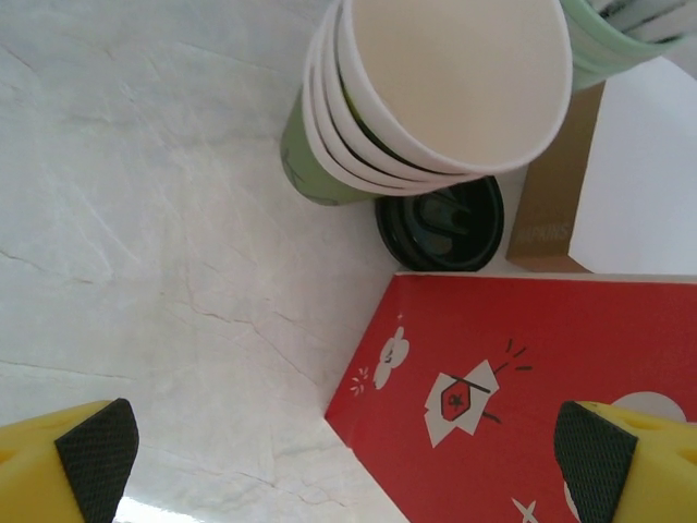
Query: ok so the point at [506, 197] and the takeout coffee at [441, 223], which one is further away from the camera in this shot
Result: The point at [506, 197] lies farther out.
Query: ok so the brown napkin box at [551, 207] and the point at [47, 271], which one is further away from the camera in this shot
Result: The brown napkin box at [551, 207] lies farther out.
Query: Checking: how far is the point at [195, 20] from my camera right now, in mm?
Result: 258 millimeters from the camera.
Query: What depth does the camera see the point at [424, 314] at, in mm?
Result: 235 millimeters, roughly.
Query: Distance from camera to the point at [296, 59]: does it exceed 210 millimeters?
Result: Yes
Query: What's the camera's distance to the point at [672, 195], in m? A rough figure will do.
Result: The camera is 0.34 meters from the point at [672, 195].
